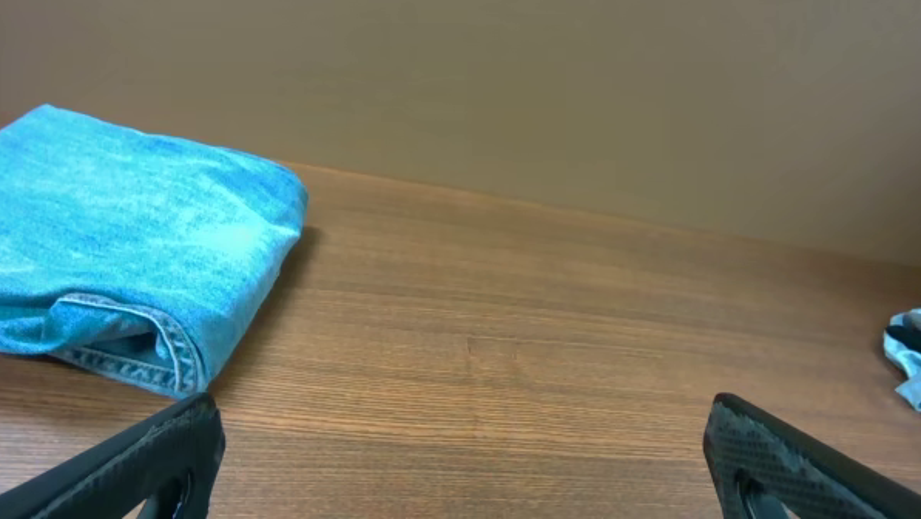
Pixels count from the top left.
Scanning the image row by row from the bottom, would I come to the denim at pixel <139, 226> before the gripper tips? nope
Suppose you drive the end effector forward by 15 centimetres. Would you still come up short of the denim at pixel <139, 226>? yep
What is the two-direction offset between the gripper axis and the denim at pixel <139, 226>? 22.1 centimetres left and 6.5 centimetres down
